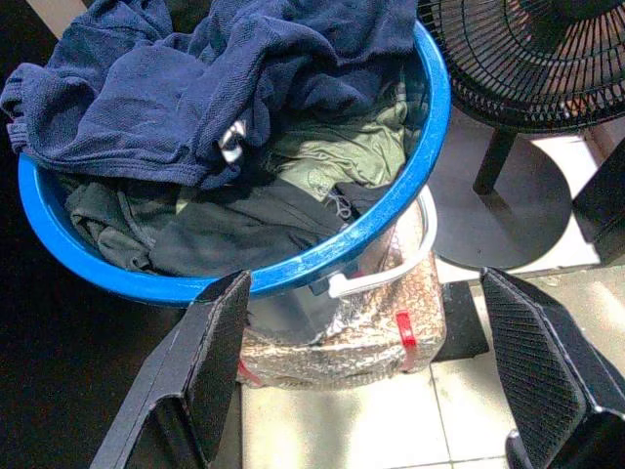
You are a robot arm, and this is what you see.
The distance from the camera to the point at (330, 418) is 0.71 m.
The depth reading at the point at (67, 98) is 0.26 m.
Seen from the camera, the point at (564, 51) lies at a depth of 0.44 m.
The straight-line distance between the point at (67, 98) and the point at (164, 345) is 0.25 m.
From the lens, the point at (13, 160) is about 0.31 m away.
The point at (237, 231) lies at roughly 0.28 m from the camera.
